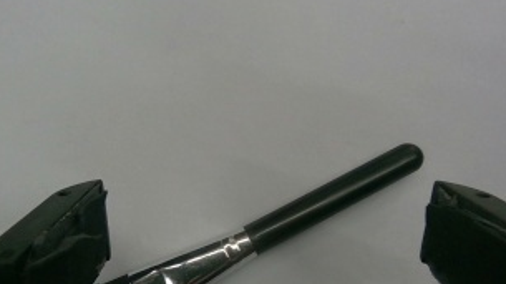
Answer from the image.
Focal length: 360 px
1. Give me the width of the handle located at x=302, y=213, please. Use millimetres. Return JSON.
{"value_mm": 11}
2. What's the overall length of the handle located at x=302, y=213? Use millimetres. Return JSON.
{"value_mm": 72}
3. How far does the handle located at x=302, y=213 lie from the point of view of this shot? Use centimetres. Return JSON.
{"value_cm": 13.4}
